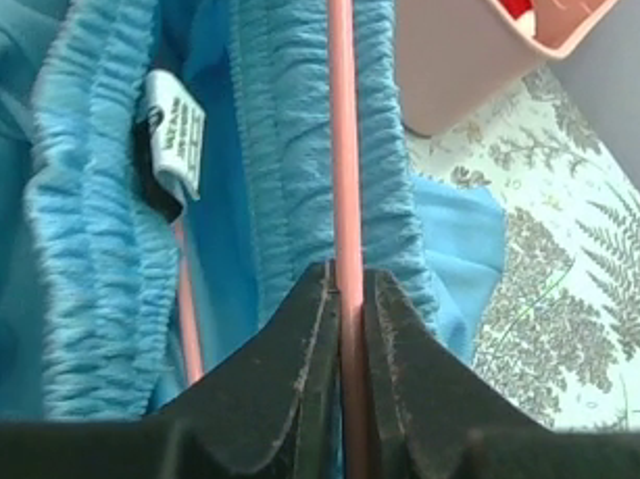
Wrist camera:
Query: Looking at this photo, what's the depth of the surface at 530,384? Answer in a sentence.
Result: The surface at 530,384 sits about 37.2 cm away.
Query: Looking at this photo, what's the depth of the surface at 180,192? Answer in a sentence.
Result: The surface at 180,192 sits about 17.0 cm away.
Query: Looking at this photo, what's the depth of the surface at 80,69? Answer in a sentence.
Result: The surface at 80,69 sits about 16.1 cm away.
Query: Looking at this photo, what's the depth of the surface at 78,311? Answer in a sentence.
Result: The surface at 78,311 sits about 15.4 cm away.
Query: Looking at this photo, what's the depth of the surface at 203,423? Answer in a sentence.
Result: The surface at 203,423 sits about 8.1 cm away.
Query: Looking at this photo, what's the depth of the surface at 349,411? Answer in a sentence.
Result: The surface at 349,411 sits about 11.5 cm away.
